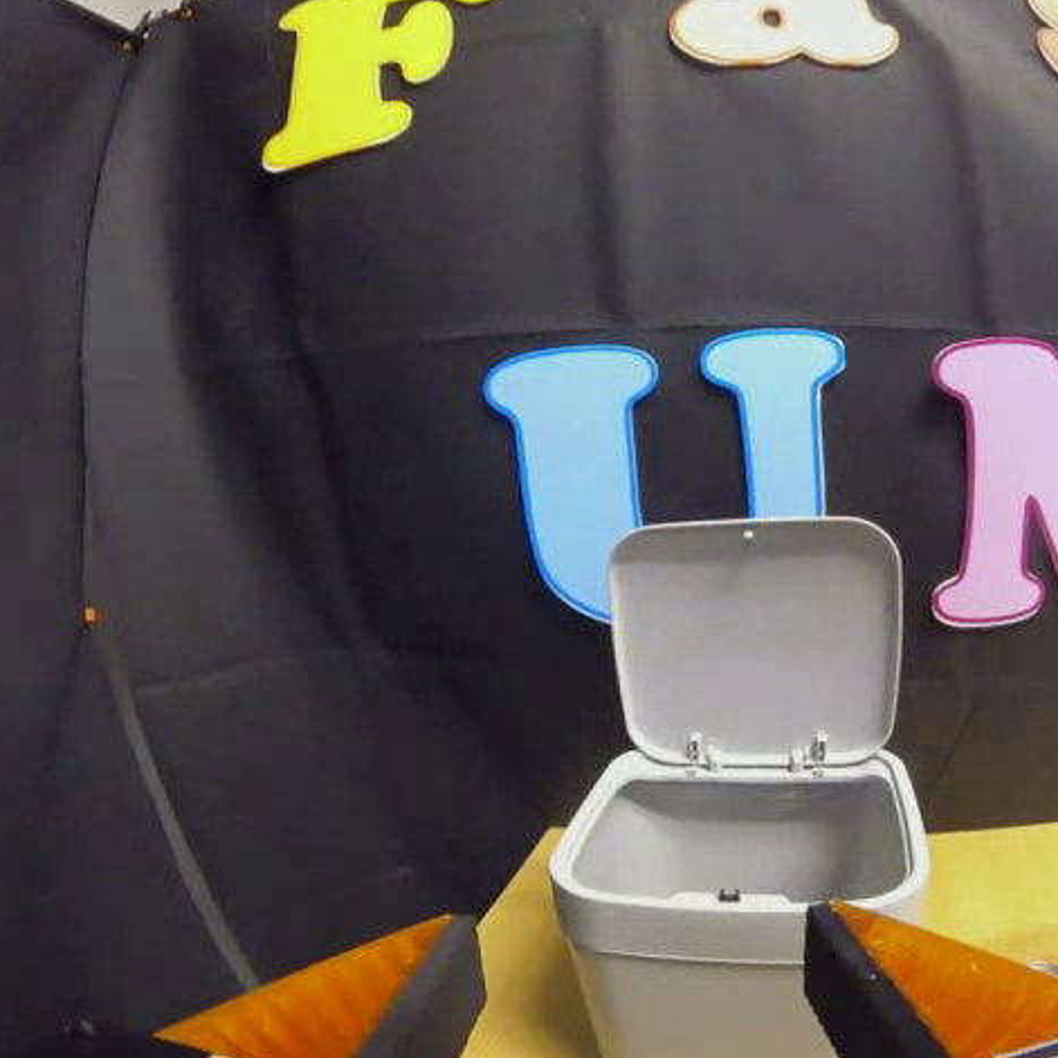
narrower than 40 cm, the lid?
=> yep
